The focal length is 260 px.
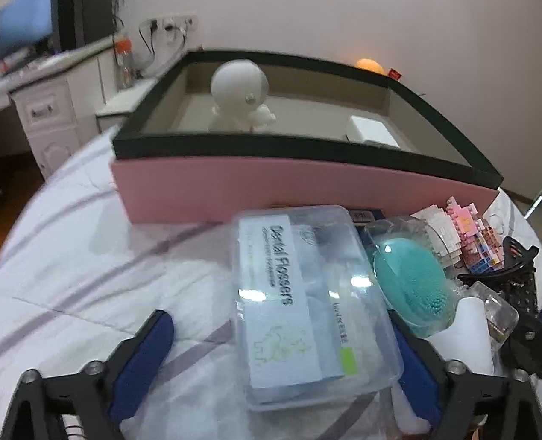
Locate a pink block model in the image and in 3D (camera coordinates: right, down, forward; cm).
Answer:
[470, 231], at (13.3, 0.5, 13.9)

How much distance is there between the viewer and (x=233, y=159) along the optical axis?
0.125 meters

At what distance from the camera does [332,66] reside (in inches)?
11.75

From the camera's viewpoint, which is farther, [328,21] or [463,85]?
[463,85]

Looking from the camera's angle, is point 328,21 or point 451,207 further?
point 328,21

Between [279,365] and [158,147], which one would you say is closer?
[279,365]

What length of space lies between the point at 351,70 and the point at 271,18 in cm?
101.1

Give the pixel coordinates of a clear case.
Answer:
[411,281]

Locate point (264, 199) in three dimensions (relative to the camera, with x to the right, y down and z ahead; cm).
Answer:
(-0.4, -1.2, 14.5)

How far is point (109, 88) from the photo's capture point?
927 millimetres

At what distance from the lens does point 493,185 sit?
6.13 inches

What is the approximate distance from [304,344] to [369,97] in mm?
352

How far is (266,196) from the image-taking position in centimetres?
14.3

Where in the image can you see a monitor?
[26, 30]

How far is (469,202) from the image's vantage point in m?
0.164

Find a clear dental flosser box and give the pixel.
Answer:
[309,307]

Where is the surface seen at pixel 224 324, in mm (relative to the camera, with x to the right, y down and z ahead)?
(-21, 48, 113)

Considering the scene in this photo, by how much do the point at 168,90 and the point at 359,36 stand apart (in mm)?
1278

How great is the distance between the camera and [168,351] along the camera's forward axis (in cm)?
9.8

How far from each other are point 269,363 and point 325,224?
2.65 inches

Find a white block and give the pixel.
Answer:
(372, 128)

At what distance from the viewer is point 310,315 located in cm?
8.8
